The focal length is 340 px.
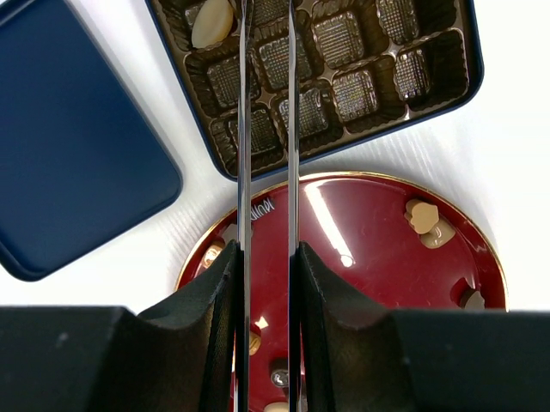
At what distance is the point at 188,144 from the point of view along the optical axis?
0.280 meters

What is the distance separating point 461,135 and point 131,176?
0.914ft

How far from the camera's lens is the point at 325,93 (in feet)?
0.846

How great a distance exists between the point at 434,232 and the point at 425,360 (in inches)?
11.05

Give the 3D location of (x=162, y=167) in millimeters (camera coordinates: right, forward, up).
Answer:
(-96, 286, 34)

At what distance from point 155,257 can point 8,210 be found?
136 mm

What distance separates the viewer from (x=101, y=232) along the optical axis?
304mm

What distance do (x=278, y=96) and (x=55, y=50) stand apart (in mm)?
178

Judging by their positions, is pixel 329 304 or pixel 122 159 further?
pixel 122 159

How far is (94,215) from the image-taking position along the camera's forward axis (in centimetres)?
29.9

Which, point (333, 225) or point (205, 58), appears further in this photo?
point (333, 225)

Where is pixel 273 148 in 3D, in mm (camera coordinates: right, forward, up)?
(-2, 273, 48)

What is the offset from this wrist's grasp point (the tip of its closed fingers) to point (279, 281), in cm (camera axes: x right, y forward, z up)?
(0.7, 16.4, -5.0)

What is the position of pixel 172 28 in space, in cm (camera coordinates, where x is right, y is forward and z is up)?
(-6.6, 21.3, 11.4)

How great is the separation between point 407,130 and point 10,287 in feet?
1.288

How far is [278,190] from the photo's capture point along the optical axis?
0.929ft

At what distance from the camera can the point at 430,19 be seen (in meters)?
0.229

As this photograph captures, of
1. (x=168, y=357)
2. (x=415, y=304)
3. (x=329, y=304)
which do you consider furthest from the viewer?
(x=415, y=304)

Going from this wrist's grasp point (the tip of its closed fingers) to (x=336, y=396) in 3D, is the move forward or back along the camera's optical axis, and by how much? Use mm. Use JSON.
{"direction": "back", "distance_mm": 83}

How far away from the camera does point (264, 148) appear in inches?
10.79

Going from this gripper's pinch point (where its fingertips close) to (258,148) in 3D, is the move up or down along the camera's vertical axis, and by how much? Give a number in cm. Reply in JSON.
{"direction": "up", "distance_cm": 6.7}

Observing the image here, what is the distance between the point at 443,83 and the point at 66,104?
29.2cm

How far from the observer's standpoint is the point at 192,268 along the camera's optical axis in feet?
0.970

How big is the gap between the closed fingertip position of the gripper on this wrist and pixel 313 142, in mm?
123

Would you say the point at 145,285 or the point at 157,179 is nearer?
the point at 157,179

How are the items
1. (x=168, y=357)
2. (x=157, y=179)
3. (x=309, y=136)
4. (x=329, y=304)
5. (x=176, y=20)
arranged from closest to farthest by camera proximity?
(x=168, y=357) < (x=329, y=304) < (x=176, y=20) < (x=309, y=136) < (x=157, y=179)

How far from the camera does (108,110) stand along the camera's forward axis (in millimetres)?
273
